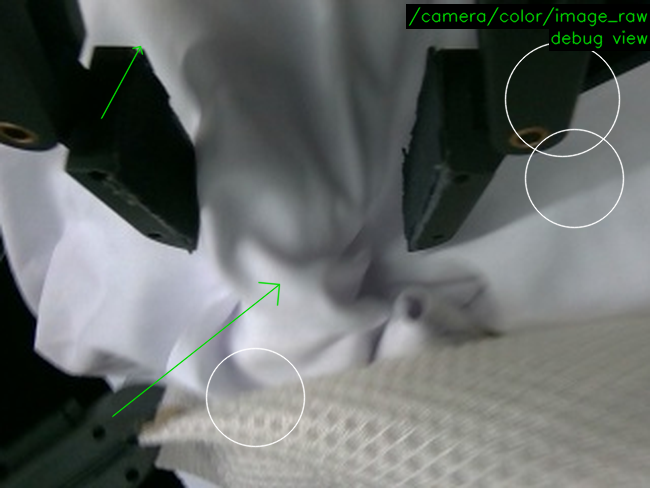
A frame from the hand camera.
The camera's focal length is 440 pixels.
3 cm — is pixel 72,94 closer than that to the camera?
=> No.
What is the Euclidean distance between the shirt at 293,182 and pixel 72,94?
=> 3.9 cm.
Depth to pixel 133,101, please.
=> 7.2 cm.
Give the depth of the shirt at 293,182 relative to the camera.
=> 8.7 cm.
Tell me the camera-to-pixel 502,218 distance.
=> 9.6 cm.
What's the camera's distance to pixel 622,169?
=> 9.1 cm.
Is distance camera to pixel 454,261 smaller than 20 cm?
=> Yes.
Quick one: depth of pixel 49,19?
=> 6.1 cm.
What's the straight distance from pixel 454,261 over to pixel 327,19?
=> 5.7 cm.
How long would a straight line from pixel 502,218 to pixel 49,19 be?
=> 8.8 cm.
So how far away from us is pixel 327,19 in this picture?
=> 8.6 cm.
